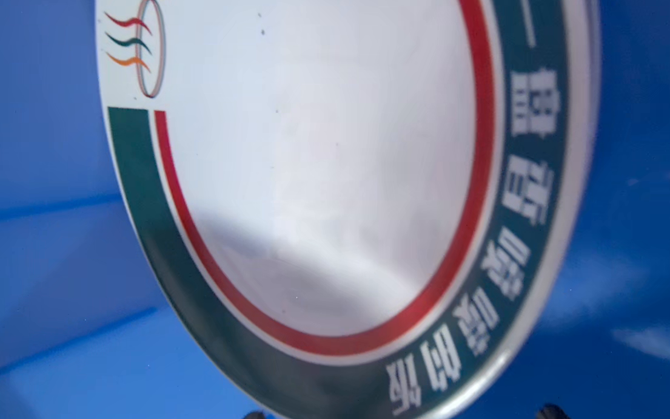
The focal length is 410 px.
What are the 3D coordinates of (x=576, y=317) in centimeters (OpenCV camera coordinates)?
(6.0, 2.5, 9.4)

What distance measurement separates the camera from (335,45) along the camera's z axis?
0.370 feet

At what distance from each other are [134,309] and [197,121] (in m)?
0.097

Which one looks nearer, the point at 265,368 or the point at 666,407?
the point at 666,407

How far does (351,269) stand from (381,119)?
0.144ft

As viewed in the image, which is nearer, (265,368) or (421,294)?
(421,294)

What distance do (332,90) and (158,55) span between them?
3.08 inches

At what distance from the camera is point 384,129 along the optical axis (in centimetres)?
10.7

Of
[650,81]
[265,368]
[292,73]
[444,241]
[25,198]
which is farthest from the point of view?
[25,198]

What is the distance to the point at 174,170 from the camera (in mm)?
171

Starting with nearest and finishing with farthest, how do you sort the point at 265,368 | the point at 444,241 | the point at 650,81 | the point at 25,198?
the point at 650,81
the point at 444,241
the point at 265,368
the point at 25,198

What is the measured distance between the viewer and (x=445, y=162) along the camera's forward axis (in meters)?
0.095

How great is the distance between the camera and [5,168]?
166 mm

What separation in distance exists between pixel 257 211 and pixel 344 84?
0.058 metres

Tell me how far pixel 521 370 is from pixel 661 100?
0.073m

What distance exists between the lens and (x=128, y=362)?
0.195 m

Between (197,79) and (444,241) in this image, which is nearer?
(444,241)

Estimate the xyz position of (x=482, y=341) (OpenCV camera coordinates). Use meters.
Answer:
(0.034, 0.028, 0.090)

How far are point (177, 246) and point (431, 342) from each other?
4.46 inches

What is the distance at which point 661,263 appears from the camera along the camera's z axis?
0.079 meters

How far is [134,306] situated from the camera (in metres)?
0.208

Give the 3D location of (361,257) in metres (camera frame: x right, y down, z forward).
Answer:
(0.009, 0.013, 0.122)

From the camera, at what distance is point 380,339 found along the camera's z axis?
119 mm
